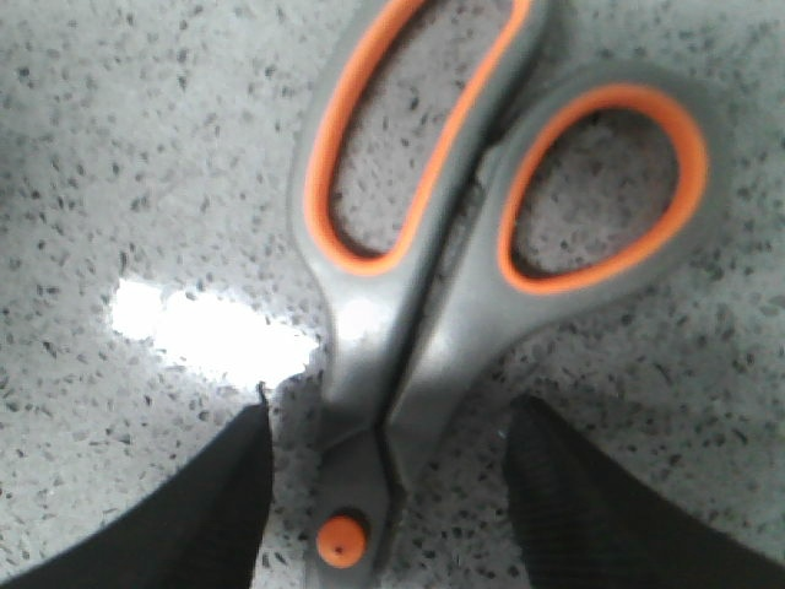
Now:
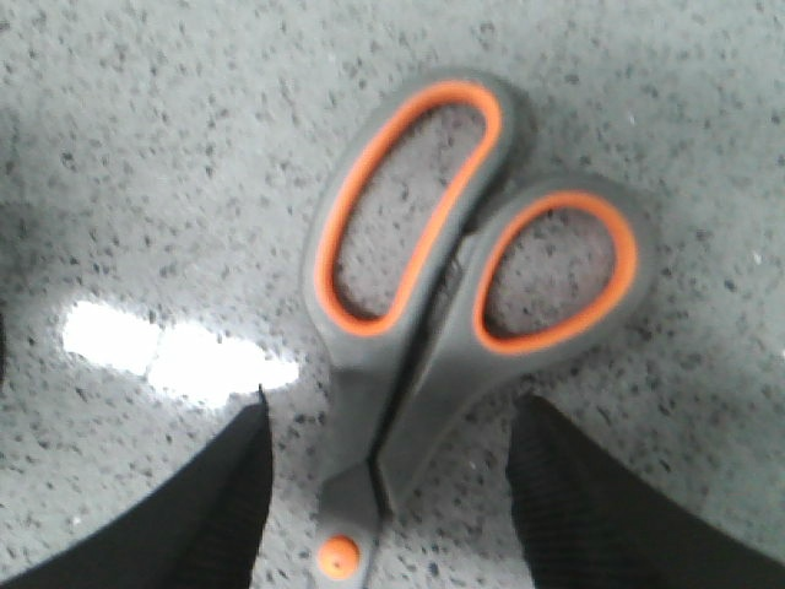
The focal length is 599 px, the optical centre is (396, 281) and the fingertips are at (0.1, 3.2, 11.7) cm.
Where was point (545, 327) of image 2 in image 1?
[588, 264]
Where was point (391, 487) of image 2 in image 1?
[402, 460]
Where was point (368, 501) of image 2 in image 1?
[375, 474]
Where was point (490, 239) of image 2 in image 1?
[517, 154]
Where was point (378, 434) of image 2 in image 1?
[385, 396]
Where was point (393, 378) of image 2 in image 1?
[401, 328]
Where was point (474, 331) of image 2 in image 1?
[498, 271]
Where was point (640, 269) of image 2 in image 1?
[710, 189]
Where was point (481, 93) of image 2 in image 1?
out of view
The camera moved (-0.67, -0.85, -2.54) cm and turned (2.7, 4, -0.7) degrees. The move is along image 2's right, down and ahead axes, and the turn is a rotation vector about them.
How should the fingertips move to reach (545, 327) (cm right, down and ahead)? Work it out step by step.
Same point in image 1: (588, 264)
Lens distortion: small
With the camera's turn undone = (588, 264) rotated by (-2.7, -4, 0.7) degrees = (543, 294)
Shift in y = 294 − 327 = -33 px
Pixels from centre = 294 − 281 = 13 px
Depth = (focal length × move down − pixels from centre × move ahead) ÷ shift = (599 × (-0.85) − 13 × (-2.54)) ÷ (-33) = (-509.15 − (-33.02)) ÷ (-33) = -476.13 ÷ (-33) = 14.4 cm
Right of the camera = (x − centre x) × depth ÷ focal length = (545 − 396) × 14.4 ÷ 599 = 3.6 cm
Down from the camera = (y − centre y) × depth ÷ focal length = (327 − 281) × 14.4 ÷ 599 = 1.1 cm
Offset = (right, down, depth) − fingertips = (3.6, 1.1, 14.4) − (0.1, 3.2, 11.7) = (3.5, -2.1, 2.7) cm
If I closed now, would that point be between the fingertips? no
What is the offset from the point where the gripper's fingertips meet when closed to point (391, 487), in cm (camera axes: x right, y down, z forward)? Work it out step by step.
Same point in image 1: (402, 460)
Lens distortion: small
With the camera's turn undone = (402, 460) rotated by (-2.7, -4, 0.7) degrees = (357, 491)
Shift in x = 357 − 391 = -34 px
Pixels from centre = 357 − 396 = -39 px
Depth = (focal length × move right − pixels from centre × move ahead) ÷ shift = (599 × (-0.67) − (-39) × (-2.54)) ÷ (-34) = (-401.33 − 99.06) ÷ (-34) = -500.39 ÷ (-34) = 14.7 cm
Right of the camera = (x − centre x) × depth ÷ focal length = (391 − 396) × 14.7 ÷ 599 = -0.1 cm
Down from the camera = (y − centre y) × depth ÷ focal length = (487 − 281) × 14.7 ÷ 599 = 5.1 cm
Offset = (right, down, depth) − fingertips = (-0.1, 5.1, 14.7) − (0.1, 3.2, 11.7) = (-0.2, 1.9, 3.0) cm
If I closed now, would that point be between the fingertips? no
